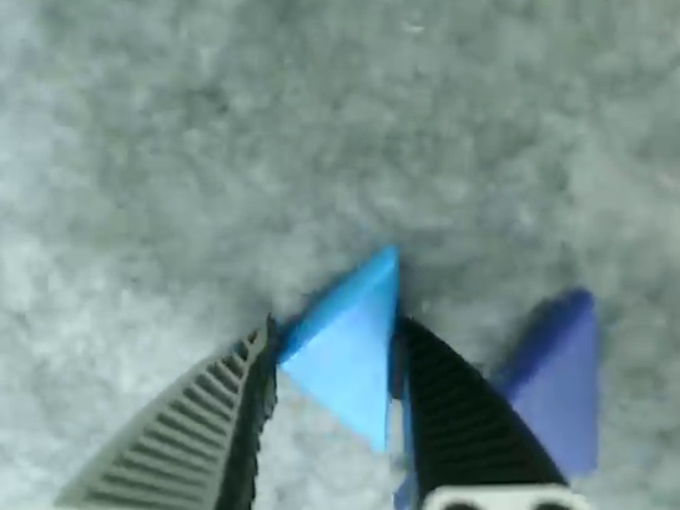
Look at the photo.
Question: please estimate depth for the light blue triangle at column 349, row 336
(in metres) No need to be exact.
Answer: 0.11 meters

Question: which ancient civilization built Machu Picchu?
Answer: Machu Picchu was built by the Inca in the 15th century.

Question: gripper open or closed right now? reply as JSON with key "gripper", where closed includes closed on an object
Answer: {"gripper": "closed"}

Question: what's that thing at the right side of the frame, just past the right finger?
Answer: A dark blue triangular block.

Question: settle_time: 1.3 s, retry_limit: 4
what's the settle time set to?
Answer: The settle time is set to 1.3 s.

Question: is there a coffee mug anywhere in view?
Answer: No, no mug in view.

